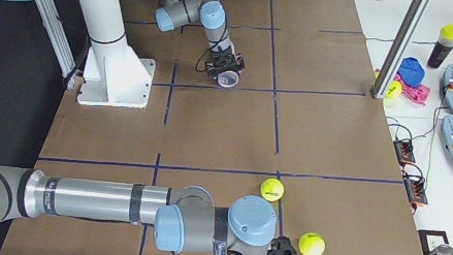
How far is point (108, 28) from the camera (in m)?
1.229
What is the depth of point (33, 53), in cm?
137.0
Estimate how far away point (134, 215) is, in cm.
73.0
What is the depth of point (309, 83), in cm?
149.4
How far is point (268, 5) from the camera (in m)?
1.797
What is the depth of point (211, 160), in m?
1.268
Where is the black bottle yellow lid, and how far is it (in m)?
(450, 34), 1.561 m
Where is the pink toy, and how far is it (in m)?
(419, 94), 1.571 m
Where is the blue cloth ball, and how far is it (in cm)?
(411, 70), 167.0 cm
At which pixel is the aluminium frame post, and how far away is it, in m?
(413, 23), 1.178 m
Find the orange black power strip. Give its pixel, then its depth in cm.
(403, 149), 138.2 cm
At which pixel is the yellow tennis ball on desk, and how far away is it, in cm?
(395, 89), 154.8 cm
